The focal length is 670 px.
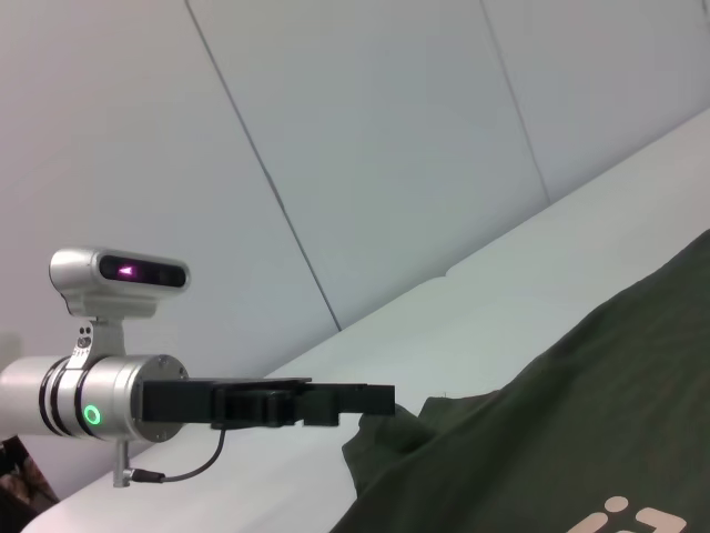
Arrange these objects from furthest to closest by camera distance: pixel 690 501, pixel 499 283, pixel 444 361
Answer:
pixel 499 283
pixel 444 361
pixel 690 501

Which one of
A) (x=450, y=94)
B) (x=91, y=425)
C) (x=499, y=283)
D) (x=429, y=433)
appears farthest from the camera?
(x=450, y=94)

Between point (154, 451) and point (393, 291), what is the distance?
0.37m

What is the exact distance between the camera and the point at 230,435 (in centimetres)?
74.7

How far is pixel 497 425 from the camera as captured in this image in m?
0.52

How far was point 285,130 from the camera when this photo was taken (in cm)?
85.6

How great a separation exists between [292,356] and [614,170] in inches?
22.36

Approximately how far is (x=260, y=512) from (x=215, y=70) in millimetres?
512

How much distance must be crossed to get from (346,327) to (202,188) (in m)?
0.27

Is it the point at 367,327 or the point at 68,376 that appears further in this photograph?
the point at 367,327

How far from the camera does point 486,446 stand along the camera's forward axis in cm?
49.9

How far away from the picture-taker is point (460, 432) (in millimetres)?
521

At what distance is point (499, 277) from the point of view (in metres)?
0.84

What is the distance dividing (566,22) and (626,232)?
0.38 m

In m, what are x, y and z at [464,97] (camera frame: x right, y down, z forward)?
(0.145, -0.243, 0.952)

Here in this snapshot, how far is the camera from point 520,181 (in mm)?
1012

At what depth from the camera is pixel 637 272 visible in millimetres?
684

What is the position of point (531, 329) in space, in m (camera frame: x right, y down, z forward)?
(0.169, 0.059, 0.668)

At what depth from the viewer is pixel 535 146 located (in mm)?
1012

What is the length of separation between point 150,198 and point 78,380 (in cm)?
39.9

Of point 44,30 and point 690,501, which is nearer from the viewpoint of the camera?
point 690,501

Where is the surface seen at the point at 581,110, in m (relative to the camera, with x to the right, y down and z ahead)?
(0.337, -0.243, 1.035)
